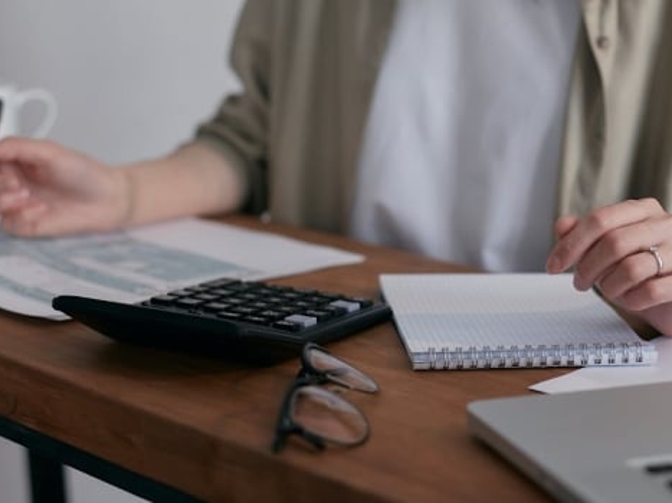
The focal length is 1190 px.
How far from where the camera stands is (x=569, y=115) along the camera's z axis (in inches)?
44.4

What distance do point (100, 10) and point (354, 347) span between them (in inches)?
51.7

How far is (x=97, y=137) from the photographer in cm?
204

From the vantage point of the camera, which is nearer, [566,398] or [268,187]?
[566,398]

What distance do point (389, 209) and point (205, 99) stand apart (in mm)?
955

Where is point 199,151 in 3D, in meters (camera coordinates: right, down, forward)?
(-0.15, -0.11, 1.34)

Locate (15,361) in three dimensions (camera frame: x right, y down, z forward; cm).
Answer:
(-21, 7, 78)

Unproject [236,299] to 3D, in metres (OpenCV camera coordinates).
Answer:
(-0.07, 0.03, 0.82)

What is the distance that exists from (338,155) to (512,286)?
0.48 meters

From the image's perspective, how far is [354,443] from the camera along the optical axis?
0.63 meters

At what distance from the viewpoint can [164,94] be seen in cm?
211

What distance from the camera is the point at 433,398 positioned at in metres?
0.70

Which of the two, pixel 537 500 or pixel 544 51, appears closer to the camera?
pixel 537 500

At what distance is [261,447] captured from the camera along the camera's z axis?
2.06 feet

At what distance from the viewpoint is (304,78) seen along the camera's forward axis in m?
1.38

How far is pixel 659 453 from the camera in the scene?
22.2 inches

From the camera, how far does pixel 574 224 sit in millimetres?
771

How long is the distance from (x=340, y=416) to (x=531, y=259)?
0.59 m

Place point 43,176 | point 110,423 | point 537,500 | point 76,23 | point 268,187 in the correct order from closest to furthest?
point 537,500, point 110,423, point 43,176, point 268,187, point 76,23

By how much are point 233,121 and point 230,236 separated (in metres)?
0.28

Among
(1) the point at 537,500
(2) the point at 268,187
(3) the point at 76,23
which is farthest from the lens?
(3) the point at 76,23

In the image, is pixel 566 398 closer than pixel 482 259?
Yes

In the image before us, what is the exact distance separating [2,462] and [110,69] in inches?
26.2
